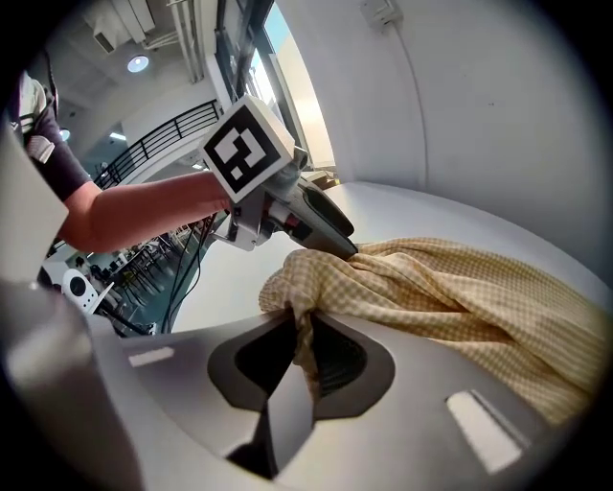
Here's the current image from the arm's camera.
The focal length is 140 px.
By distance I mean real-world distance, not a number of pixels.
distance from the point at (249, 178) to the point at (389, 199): 341 mm
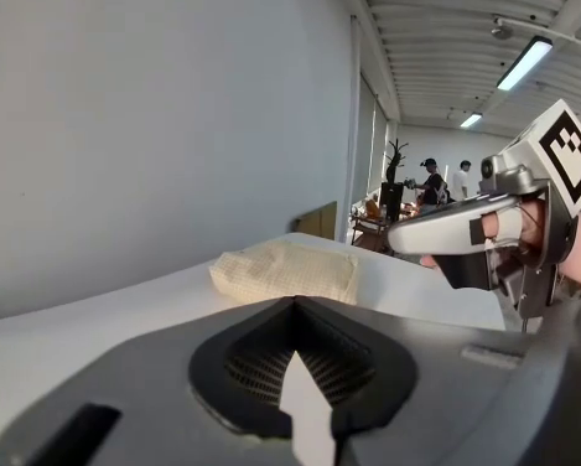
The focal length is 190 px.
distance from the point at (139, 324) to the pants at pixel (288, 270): 253 mm
